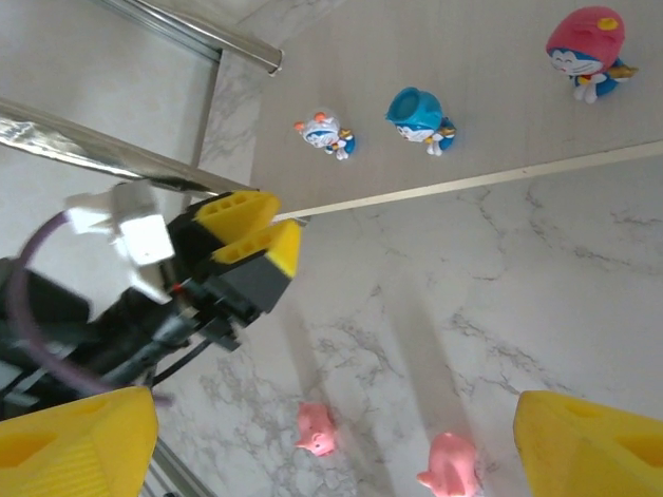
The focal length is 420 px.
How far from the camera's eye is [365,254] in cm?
39.4

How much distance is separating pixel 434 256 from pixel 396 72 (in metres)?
0.15

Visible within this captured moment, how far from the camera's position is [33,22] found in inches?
25.04

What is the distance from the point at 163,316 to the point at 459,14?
29.1 centimetres

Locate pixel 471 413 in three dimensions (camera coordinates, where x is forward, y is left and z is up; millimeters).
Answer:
(289, -98, -115)

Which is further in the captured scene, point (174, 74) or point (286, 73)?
point (174, 74)

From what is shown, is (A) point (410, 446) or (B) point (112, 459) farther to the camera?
(A) point (410, 446)

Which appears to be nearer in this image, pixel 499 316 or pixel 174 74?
pixel 499 316

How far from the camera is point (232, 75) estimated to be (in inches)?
27.83

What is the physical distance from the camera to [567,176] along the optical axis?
0.27m

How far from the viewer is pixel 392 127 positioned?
308 millimetres

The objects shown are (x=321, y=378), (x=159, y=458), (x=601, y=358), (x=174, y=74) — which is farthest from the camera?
(x=174, y=74)

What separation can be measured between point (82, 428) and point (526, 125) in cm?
24.2

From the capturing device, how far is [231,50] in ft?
1.40

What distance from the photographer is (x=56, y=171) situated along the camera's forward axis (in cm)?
66.1

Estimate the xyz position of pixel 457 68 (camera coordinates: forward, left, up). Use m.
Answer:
(0.274, -0.083, 0.119)

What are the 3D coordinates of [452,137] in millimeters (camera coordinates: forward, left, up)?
(261, -76, 70)

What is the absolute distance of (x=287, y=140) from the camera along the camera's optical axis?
41.2cm

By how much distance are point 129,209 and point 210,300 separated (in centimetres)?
8.3

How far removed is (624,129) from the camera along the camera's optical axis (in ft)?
0.64

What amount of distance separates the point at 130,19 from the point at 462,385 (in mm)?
793

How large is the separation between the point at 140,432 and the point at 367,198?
0.25 metres

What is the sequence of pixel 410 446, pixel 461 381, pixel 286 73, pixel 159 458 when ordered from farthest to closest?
1. pixel 159 458
2. pixel 286 73
3. pixel 410 446
4. pixel 461 381
